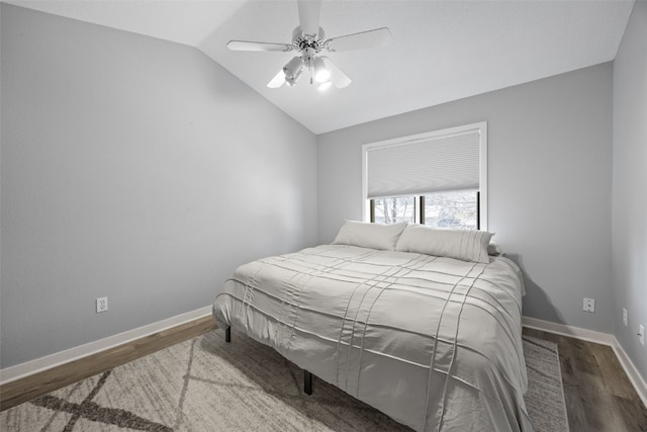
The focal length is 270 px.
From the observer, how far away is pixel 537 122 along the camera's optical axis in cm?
244

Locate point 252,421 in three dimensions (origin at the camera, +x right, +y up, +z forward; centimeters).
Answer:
(-37, -107, 139)

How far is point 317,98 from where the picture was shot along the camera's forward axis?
10.6 ft

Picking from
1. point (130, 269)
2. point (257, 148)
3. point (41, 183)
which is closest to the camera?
point (41, 183)

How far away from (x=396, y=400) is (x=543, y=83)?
112 inches

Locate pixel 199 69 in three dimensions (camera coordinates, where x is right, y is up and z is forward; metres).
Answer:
(-1.26, 1.50, 2.74)

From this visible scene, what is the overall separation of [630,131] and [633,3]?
0.77 m

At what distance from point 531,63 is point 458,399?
2.64m

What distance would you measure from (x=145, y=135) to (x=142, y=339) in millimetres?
1769

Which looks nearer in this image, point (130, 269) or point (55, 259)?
point (55, 259)

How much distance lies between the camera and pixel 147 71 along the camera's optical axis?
93.7 inches

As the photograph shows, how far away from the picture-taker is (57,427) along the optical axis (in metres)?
1.37

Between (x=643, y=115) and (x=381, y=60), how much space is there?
1.84m

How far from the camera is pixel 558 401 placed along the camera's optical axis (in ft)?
4.97

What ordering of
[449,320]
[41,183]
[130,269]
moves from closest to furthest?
[449,320] → [41,183] → [130,269]

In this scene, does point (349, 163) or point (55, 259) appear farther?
point (349, 163)

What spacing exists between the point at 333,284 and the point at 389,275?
0.39 meters

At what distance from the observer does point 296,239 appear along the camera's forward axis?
12.6 ft

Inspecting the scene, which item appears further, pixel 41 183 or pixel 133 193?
pixel 133 193

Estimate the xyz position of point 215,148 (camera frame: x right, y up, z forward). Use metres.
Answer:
(-1.15, 0.73, 2.88)

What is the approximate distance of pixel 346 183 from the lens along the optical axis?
12.5 feet

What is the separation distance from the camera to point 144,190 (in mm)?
2365

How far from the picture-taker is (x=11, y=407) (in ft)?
4.98
